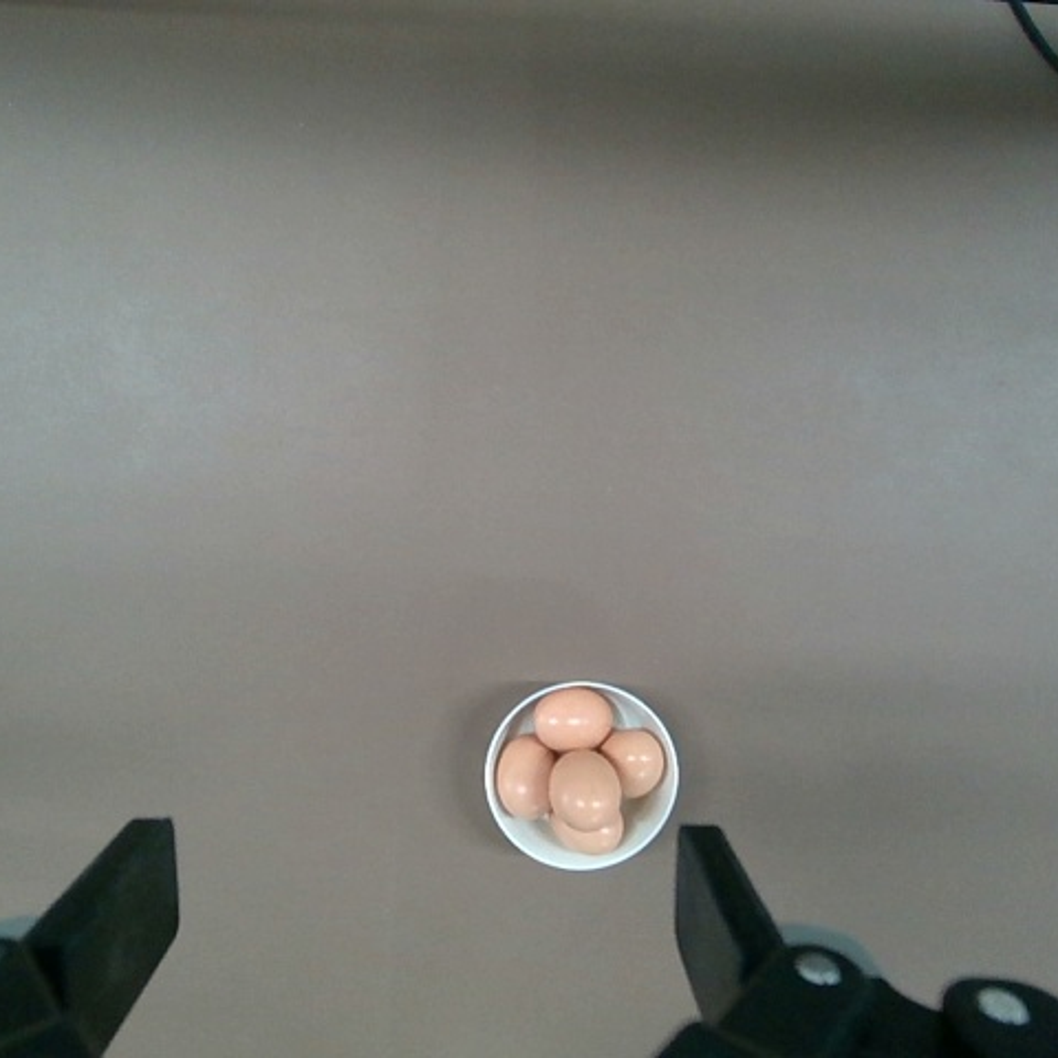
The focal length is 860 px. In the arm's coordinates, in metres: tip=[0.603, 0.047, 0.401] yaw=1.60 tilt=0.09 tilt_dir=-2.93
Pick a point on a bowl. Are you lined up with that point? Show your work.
Bowl: at (501, 785)
Spot straight below the gripper: (478, 605)
Offset right in the image ≈ 0.014 m
Offset up in the image ≈ -0.107 m
Image right, in the arm's axes = (cos(yaw), sin(yaw)) = (cos(1.60), sin(1.60)) = (-0.029, 1.000)
Image up, in the arm's axes = (-sin(yaw), cos(yaw)) = (-1.000, -0.029)
Move = offset right × image right + offset up × image up = 0.014 × (-0.029, 1.000) + (-0.107) × (-1.000, -0.029) = (0.107, 0.017) m
New position = tip + move = (0.603, 0.047) + (0.107, 0.017) = (0.710, 0.064) m
Distance to move = √(0.107² + 0.017²) = 0.108 m
Lined up (within 0.02 m)? 0.108 ≥ 0.02, so no
